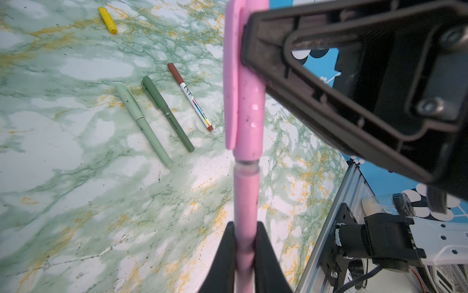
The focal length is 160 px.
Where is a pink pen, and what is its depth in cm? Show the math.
Position in the image: (244, 88)
Edges: (226, 145), (262, 146)
Span in the image = √((262 - 226)² + (146 - 145)²) = 36 px
Real span ≈ 1.4 cm
Depth = focal length · real span / span in the image = 160 · 1.4 / 36 = 6.2 cm
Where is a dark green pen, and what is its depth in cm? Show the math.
Position in the image: (150, 88)
Edges: (143, 78), (192, 151)
Span in the image = √((192 - 143)² + (151 - 78)²) = 88 px
Real span ≈ 13.7 cm
Depth = focal length · real span / span in the image = 160 · 13.7 / 88 = 24.9 cm
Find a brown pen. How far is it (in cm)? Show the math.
Position in the image: (171, 66)
Edges: (169, 63), (212, 130)
Span in the image = √((212 - 169)² + (130 - 63)²) = 80 px
Real span ≈ 14.2 cm
Depth = focal length · real span / span in the image = 160 · 14.2 / 80 = 28.4 cm
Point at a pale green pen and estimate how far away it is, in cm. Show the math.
Position in the image: (127, 98)
Edges: (118, 84), (170, 166)
Span in the image = √((170 - 118)² + (166 - 84)²) = 97 px
Real span ≈ 13.5 cm
Depth = focal length · real span / span in the image = 160 · 13.5 / 97 = 22.3 cm
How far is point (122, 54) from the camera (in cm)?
27.1
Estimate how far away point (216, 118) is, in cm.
33.3
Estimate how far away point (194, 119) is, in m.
0.303
